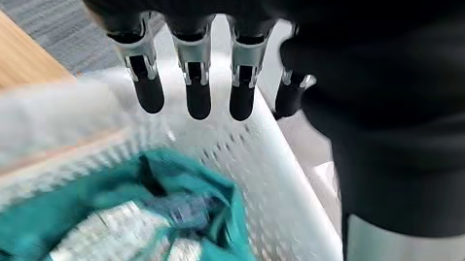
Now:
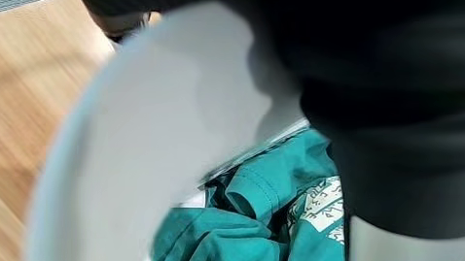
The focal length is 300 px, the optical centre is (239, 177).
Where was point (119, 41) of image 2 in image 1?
on the gripper
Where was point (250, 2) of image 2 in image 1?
on the gripper
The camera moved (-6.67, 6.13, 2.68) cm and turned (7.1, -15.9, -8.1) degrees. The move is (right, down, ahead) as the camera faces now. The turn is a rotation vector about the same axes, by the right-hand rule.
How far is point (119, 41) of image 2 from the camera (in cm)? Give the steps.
In image 1: it moves with the camera, so can't triangulate
Depth ≈ 8.6 cm
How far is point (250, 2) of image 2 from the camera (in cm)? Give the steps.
In image 1: it moves with the camera, so can't triangulate
Depth ≈ 6.2 cm
